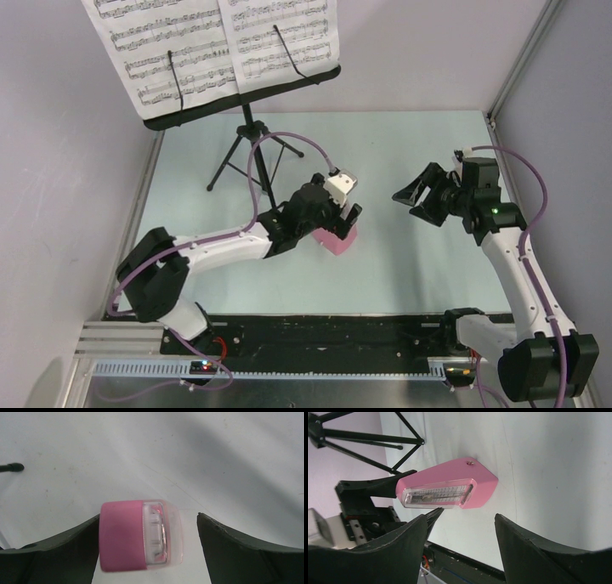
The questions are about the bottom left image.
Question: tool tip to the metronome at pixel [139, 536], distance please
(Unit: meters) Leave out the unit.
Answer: 0.066

